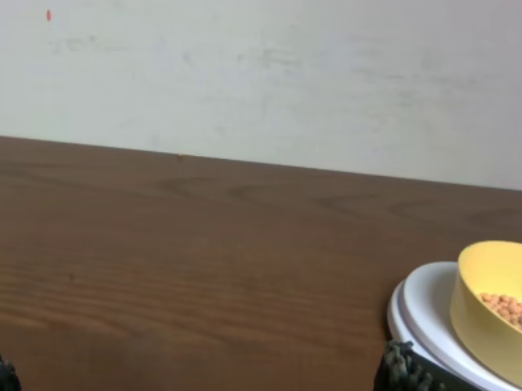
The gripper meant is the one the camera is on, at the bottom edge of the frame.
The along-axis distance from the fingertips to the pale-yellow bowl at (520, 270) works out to 20.5 centimeters.
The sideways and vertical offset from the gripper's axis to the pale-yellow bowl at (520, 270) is 24.7 centimeters right and 10.2 centimeters down.
